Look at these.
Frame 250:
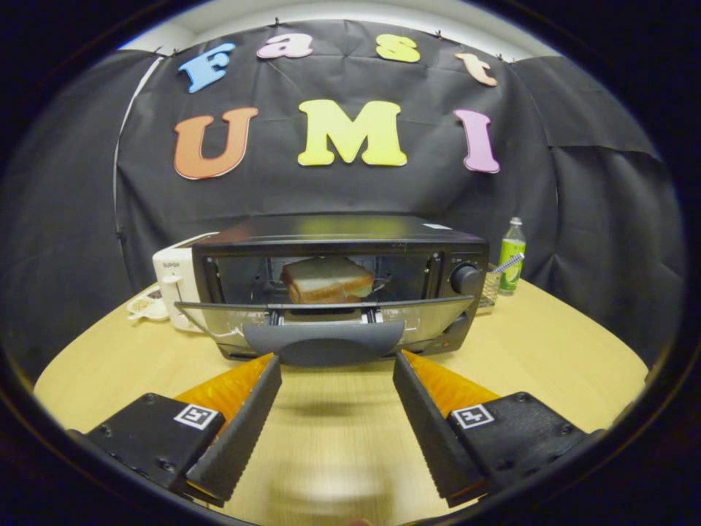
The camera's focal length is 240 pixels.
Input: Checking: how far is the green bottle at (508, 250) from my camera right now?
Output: 0.488 meters.
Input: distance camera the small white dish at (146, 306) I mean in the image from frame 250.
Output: 0.365 meters.
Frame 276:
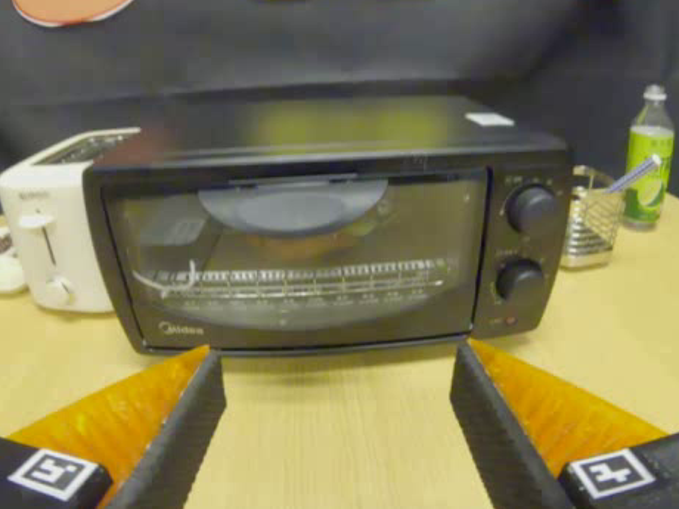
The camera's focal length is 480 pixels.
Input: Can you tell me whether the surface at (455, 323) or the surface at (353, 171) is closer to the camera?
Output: The surface at (353, 171).
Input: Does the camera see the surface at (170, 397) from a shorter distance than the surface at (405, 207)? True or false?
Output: True.
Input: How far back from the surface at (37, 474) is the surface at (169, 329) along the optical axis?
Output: 0.246 meters.
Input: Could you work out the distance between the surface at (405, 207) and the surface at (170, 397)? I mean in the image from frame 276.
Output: 0.200 meters.
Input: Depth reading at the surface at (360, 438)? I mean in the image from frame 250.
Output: 0.166 meters.
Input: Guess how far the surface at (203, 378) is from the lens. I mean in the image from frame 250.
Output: 0.223 meters.
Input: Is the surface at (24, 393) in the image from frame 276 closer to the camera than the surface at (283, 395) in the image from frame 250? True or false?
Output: False.
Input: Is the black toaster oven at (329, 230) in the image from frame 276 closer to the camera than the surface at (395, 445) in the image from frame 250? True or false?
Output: False.
